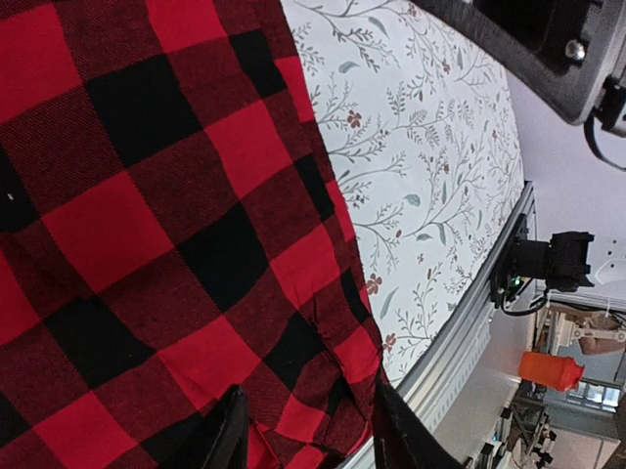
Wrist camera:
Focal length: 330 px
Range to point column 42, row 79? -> 0.086 m
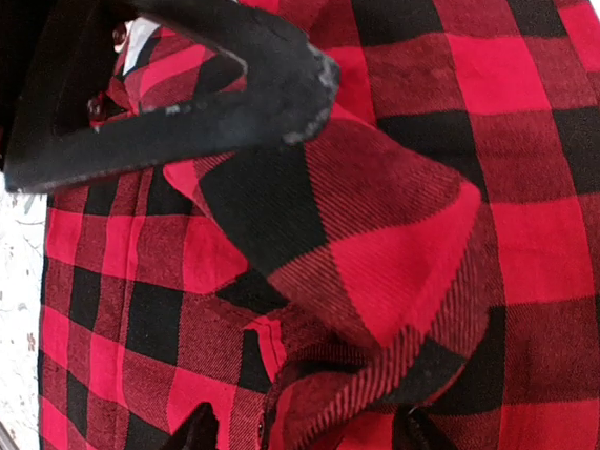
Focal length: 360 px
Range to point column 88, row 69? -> 0.070 m
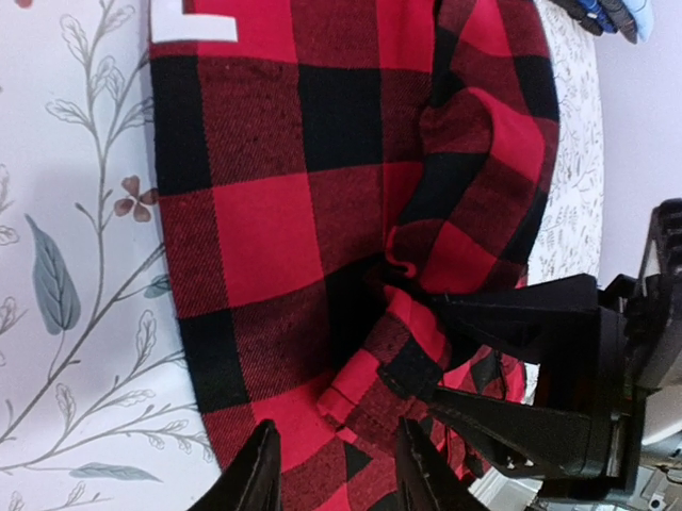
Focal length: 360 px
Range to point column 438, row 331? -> 0.145 m
